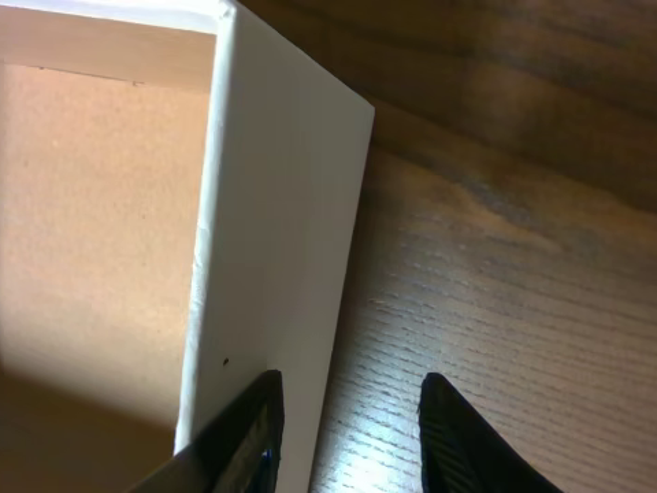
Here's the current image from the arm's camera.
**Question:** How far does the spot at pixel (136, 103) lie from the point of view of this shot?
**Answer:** 0.175 metres or so.

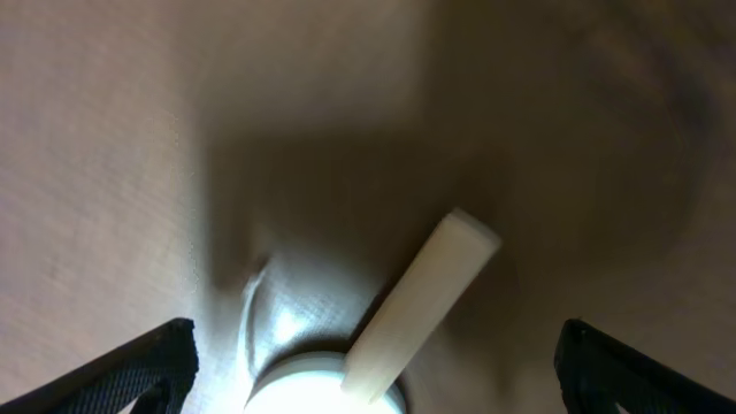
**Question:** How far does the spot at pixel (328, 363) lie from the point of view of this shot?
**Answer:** 0.106 metres or so.

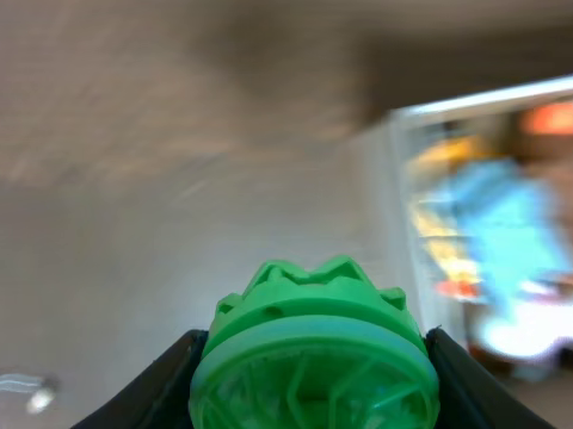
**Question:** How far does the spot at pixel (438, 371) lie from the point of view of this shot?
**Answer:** 0.077 metres or so.

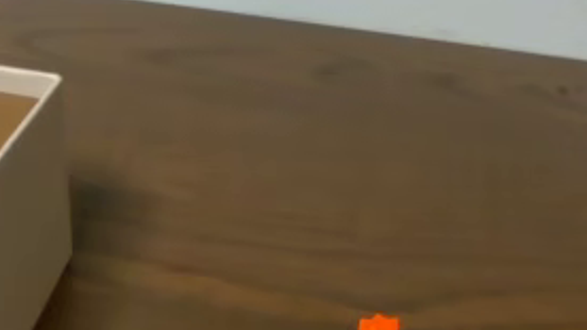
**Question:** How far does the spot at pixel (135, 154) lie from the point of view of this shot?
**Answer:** 0.414 metres or so.

